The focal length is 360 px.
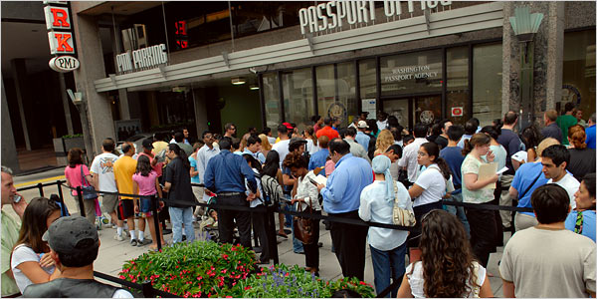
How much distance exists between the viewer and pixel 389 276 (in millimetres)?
4035

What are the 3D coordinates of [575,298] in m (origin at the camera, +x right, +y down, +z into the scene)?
(1.85, 0.99, 2.38)

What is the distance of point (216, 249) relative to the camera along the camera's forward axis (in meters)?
4.16

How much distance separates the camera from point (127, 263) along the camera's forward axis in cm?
450

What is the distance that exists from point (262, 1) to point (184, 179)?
1227 cm

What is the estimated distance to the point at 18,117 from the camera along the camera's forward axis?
3903 centimetres

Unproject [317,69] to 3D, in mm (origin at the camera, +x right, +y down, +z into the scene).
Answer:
(807, -3330, 14797)

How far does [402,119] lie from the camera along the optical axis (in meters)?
13.0

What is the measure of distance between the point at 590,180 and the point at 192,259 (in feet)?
12.4

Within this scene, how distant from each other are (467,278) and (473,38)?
1067cm

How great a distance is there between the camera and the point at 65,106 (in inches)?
1102

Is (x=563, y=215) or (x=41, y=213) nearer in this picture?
(x=563, y=215)

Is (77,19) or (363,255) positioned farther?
(77,19)

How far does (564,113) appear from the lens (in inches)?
356

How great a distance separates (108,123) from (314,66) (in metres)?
13.4

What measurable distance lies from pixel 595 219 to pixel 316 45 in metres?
10.3

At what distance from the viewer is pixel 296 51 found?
492 inches

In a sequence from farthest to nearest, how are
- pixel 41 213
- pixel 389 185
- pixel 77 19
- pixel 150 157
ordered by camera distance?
pixel 77 19 > pixel 150 157 > pixel 389 185 > pixel 41 213

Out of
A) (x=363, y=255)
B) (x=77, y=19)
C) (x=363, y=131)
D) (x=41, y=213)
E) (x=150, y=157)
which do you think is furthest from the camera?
(x=77, y=19)

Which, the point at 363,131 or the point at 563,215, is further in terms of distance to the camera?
the point at 363,131

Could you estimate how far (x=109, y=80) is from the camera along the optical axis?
18.9 meters

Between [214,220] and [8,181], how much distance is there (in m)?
3.86

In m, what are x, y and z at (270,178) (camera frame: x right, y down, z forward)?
(-0.43, 0.44, 5.36)
